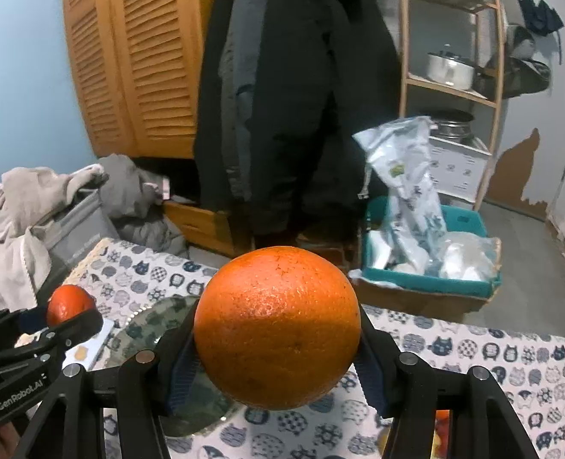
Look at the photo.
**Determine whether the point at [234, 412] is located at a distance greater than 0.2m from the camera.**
yes

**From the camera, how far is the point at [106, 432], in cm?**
24.3cm

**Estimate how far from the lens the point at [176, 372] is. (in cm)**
6.6cm

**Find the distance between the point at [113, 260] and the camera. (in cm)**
53.6cm

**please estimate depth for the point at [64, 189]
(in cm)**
57.9cm

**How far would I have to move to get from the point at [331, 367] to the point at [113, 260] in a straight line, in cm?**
62.2cm

